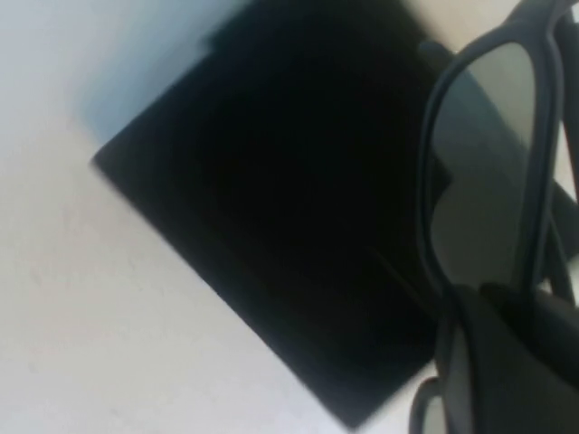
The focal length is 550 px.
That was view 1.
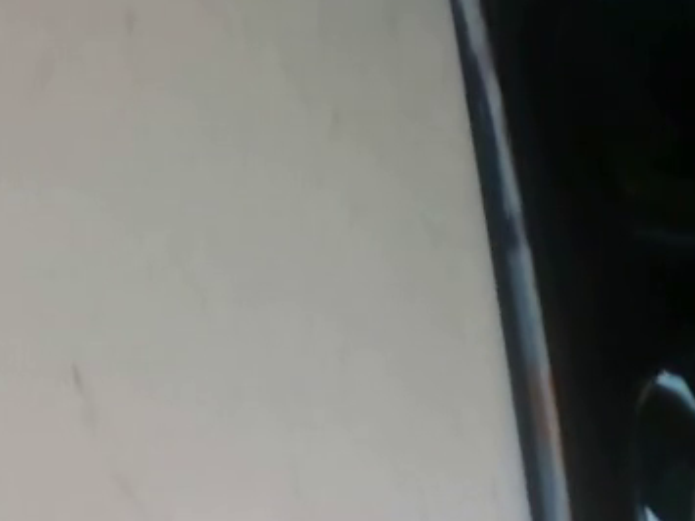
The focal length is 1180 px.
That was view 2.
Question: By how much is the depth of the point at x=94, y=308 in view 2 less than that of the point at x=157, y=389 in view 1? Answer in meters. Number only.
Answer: 0.037

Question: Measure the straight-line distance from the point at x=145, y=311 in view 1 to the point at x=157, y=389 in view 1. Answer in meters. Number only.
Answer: 0.039

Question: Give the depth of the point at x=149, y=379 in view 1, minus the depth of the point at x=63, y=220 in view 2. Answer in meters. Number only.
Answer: 0.036

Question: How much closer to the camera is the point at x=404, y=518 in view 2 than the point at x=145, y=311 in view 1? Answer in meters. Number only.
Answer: 0.037

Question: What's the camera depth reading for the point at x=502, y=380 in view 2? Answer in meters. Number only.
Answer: 0.231

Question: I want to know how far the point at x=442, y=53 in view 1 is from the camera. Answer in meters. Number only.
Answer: 0.229

